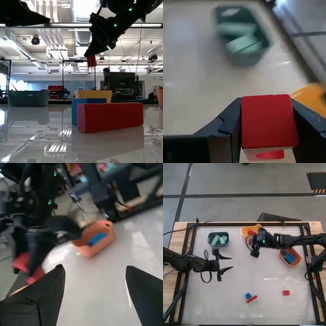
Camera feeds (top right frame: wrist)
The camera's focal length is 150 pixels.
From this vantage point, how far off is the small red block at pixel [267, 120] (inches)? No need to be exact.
3 in
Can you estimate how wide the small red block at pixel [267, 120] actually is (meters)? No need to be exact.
0.03 m
